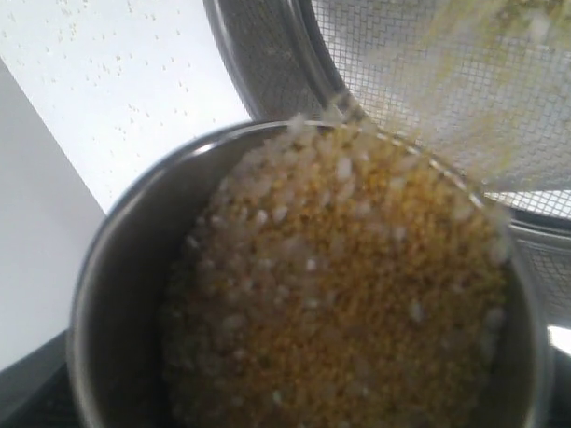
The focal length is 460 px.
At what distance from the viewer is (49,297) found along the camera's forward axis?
0.803 m

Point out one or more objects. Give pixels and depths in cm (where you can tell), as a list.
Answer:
- sieve (260, 65): 16.0 cm
- grains (343, 308)
- steel cup (111, 298)

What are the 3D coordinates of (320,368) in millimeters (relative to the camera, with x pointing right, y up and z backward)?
(6, -25, -76)

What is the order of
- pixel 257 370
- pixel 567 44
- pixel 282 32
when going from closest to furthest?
pixel 257 370 < pixel 567 44 < pixel 282 32

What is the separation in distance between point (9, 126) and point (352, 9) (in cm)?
73.2

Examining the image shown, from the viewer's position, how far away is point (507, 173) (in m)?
0.182

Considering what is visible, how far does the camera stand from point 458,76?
16.8 cm

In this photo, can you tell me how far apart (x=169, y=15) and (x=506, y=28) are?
0.539ft

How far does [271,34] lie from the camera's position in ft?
0.528

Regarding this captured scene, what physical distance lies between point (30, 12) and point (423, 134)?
27.5cm

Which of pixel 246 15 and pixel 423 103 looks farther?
pixel 423 103

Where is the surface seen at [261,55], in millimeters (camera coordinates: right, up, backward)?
(-8, 56, -160)

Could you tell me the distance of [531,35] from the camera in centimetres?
14.7

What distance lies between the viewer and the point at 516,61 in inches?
6.08

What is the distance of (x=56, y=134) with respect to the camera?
39.8cm

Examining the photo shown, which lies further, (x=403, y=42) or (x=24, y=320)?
(x=24, y=320)

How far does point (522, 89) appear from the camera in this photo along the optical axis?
15.9cm

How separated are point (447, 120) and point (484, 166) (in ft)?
0.078
